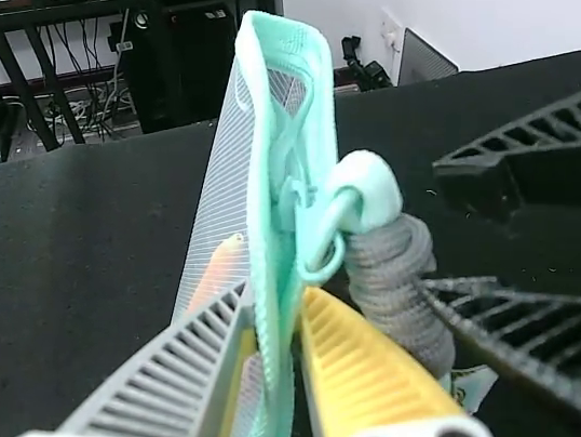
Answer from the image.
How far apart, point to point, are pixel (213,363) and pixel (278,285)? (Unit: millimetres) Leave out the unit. 25
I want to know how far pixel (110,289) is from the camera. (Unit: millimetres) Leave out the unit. 331
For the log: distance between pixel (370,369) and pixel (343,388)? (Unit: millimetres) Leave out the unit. 7
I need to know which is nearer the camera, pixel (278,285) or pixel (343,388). pixel (343,388)
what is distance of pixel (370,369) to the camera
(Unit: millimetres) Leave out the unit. 90
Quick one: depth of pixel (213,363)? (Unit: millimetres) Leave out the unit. 92
